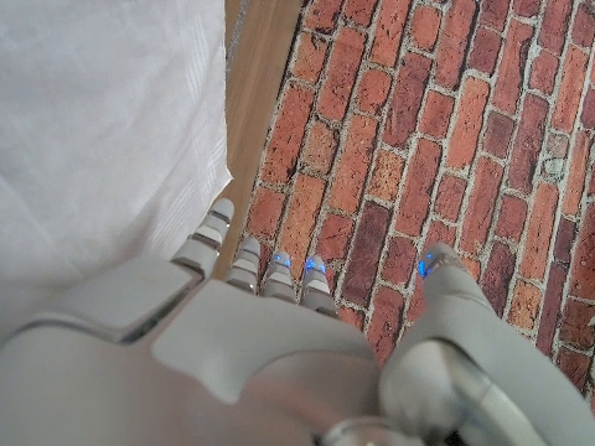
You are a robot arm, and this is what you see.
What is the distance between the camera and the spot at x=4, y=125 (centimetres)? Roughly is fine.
10 centimeters

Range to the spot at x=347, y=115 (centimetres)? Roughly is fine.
54 centimeters

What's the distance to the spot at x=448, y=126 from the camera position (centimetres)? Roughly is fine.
54 centimeters

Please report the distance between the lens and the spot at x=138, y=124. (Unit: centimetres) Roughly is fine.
16 centimeters

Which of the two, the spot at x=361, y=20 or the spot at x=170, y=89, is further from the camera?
the spot at x=361, y=20

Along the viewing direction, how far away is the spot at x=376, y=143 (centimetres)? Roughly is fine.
54 centimeters

